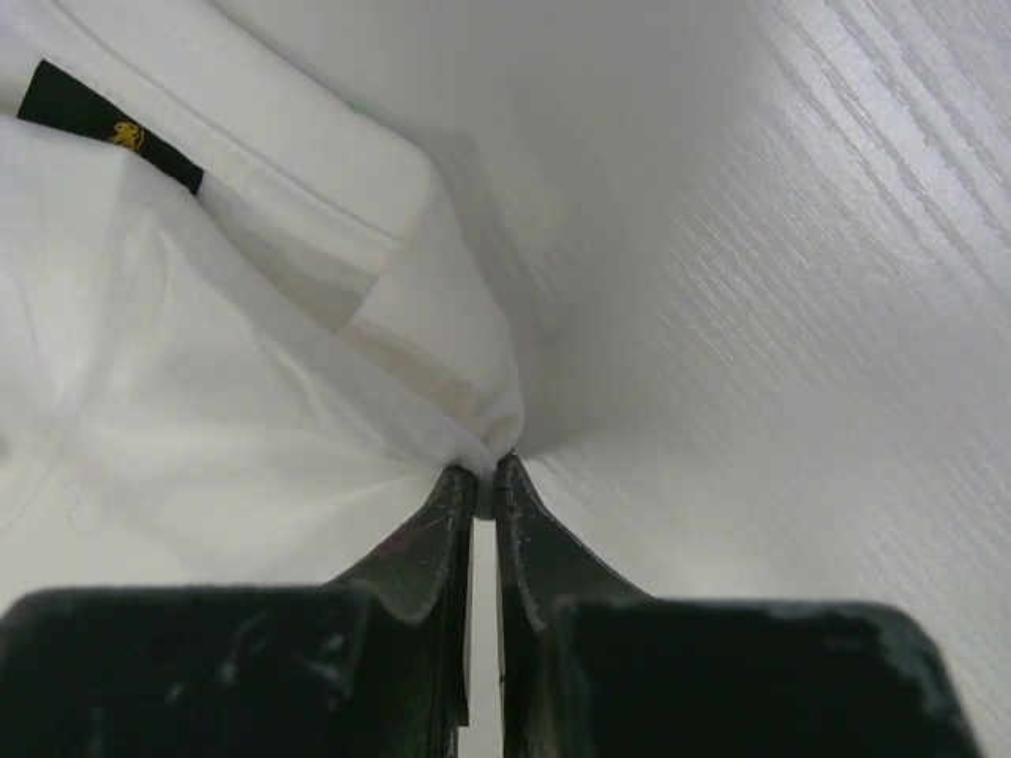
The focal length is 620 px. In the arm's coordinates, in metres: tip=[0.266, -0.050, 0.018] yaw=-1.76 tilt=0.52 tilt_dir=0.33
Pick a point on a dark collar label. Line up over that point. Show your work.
Dark collar label: pixel (57, 101)
Where the gripper would land: (500, 449)
Offset right in the picture ≈ -0.104 m
Offset up in the picture ≈ 0.080 m
Picture right, in the arm's axes = (cos(yaw), sin(yaw)) = (cos(-1.76), sin(-1.76)) = (-0.188, -0.982)
Picture up, in the arm's axes = (-sin(yaw), cos(yaw)) = (0.982, -0.188)
Move = offset right * picture right + offset up * picture up = -0.104 * (-0.188, -0.982) + 0.080 * (0.982, -0.188) = (0.098, 0.087) m
New position = tip + move = (0.266, -0.050) + (0.098, 0.087) = (0.364, 0.037) m
Distance to move = sqrt(0.098^2 + 0.087^2) = 0.131 m
Lined up before moving (within 0.02 m)? 0.131 >= 0.02, so no
